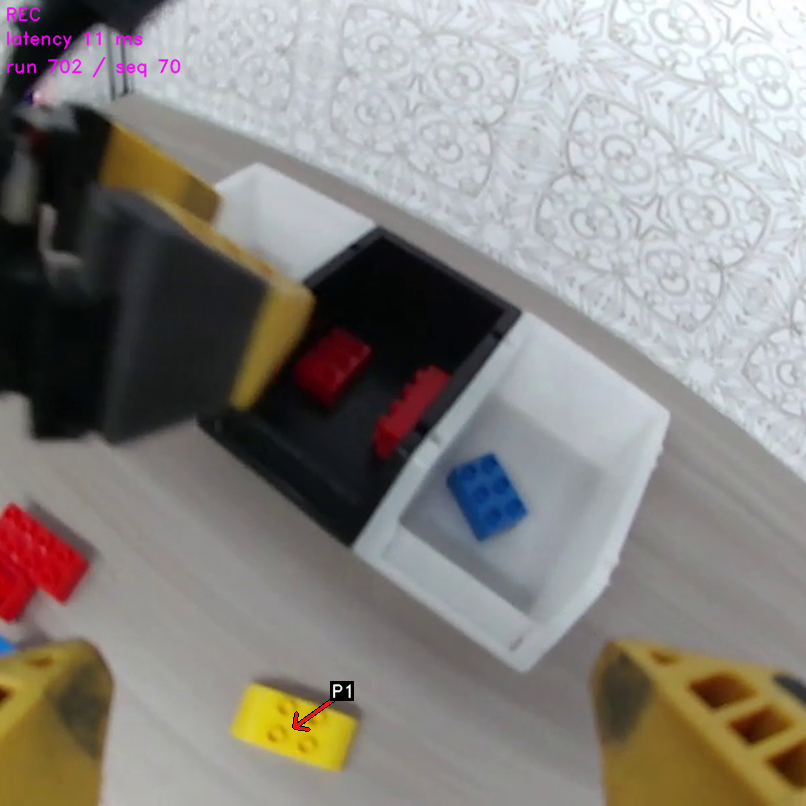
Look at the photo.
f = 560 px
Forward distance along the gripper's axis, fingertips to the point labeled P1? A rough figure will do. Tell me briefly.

9 centimetres along the approach axis.

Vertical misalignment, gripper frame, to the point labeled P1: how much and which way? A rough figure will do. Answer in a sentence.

Moving 17 centimetres down aligns it.

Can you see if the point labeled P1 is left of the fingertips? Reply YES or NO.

YES

